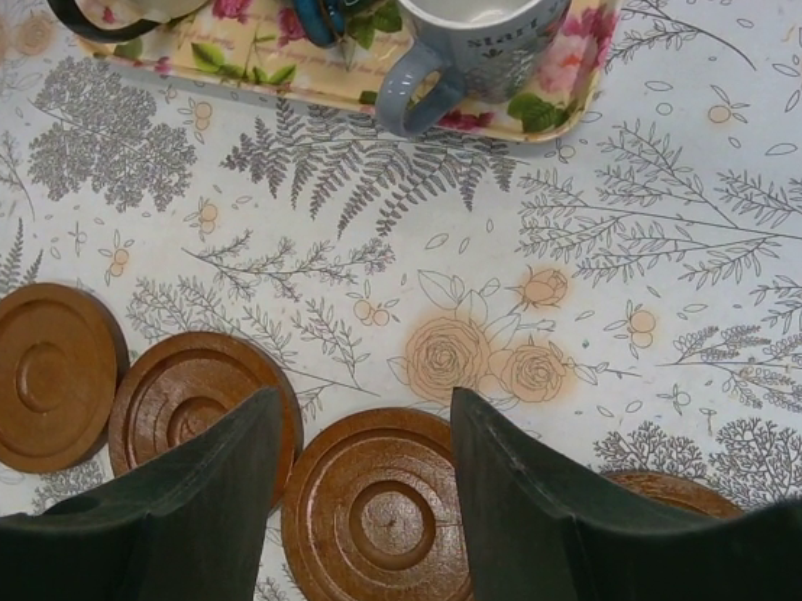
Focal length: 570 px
Please estimate the fingertips' distance from the coaster located at column 48, row 356.
~25.8 cm
whats the distance to the grey-blue cup located at column 479, row 28 from the gripper fingers
~13.1 cm
